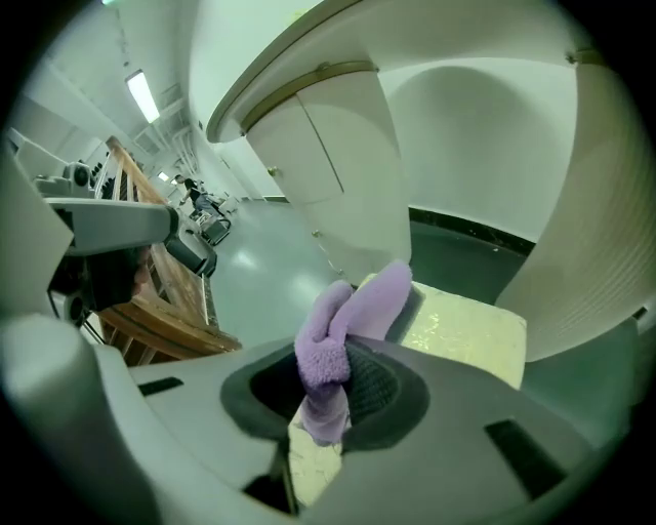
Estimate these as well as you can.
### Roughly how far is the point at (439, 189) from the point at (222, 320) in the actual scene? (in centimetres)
157.5

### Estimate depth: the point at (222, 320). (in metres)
1.007

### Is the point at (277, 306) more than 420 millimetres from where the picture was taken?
yes

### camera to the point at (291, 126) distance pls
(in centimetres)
23.4

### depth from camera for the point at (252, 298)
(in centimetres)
103.0

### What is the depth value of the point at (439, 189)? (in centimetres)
57.5

